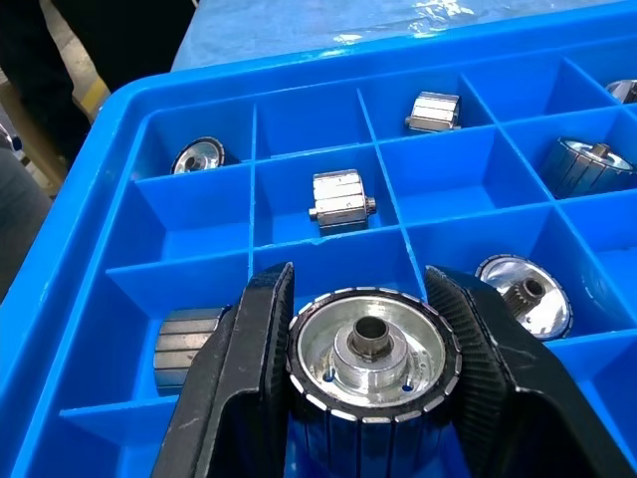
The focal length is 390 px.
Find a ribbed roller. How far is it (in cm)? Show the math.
Location: (373, 358)
Edges: (292, 382), (456, 382)
Size in pixels = 456 - 292 = 164 px
Physical size: about 3.0 cm
Distance from the camera = focal length * physical size / size in pixels = 390 * 3.0 / 164 = 7.1 cm
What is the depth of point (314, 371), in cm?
7.7
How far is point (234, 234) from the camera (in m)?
0.18
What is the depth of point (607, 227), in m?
0.14
